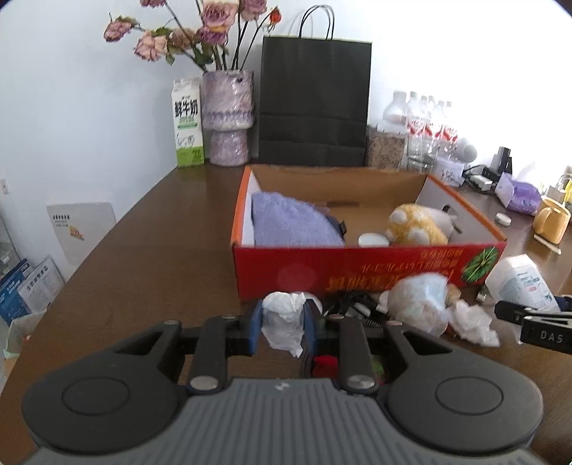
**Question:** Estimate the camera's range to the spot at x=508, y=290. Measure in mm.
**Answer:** Estimated at 184 millimetres.

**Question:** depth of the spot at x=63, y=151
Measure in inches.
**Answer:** The depth is 28.2 inches.

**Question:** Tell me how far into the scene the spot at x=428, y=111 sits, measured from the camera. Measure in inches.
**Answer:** Depth: 24.0 inches.

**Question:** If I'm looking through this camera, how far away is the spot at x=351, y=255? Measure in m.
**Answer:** Looks like 0.235 metres.

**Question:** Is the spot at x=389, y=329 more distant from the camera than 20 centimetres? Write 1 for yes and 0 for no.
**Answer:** 0

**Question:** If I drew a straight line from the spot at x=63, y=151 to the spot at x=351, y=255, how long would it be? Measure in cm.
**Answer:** Just about 107.1 centimetres.

